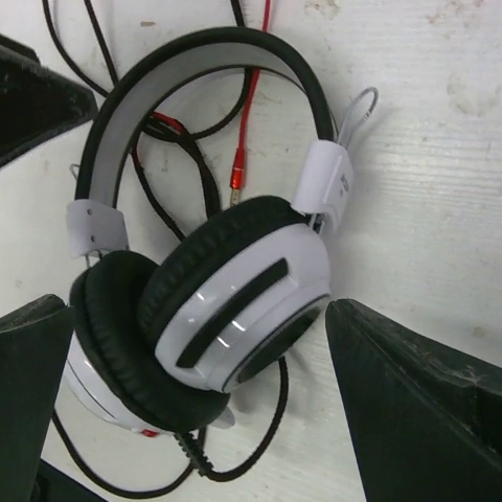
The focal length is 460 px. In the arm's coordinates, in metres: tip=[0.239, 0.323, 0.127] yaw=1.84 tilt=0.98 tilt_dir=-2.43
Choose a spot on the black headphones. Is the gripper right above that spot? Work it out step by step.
Black headphones: at (186, 323)
Where the gripper would land: (247, 295)
Offset right in the picture: about -0.022 m
Offset up in the picture: about -0.013 m
Picture right, in the arm's axes = (cos(yaw), sin(yaw)) = (cos(1.84), sin(1.84)) = (-0.266, 0.964)
Picture up, in the arm's axes = (-sin(yaw), cos(yaw)) = (-0.964, -0.266)
Move = offset right * picture right + offset up * picture up = -0.022 * (-0.266, 0.964) + (-0.013) * (-0.964, -0.266) = (0.018, -0.018) m
Goal = tip + move = (0.239, 0.323) + (0.018, -0.018) = (0.257, 0.305) m
Distance to move = sqrt(0.018^2 + (-0.018)^2) = 0.025 m
Lined up (within 0.02 m)? 0.025 >= 0.02, so no
